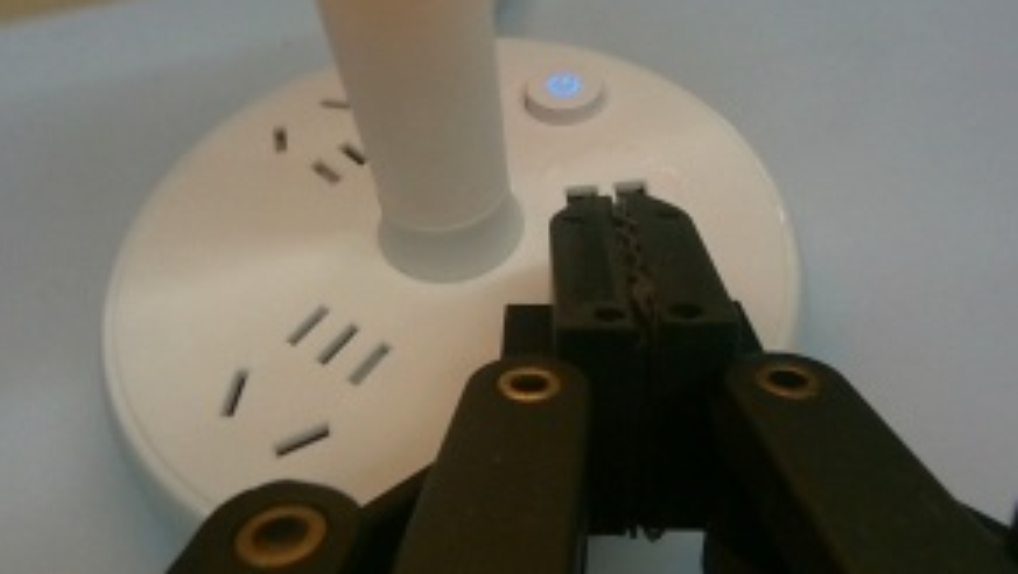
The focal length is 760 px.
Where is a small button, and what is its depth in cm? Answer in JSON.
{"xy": [564, 89], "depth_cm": 15.1}
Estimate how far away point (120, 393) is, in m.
0.113
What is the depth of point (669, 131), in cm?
14.5
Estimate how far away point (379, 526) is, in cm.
6.2
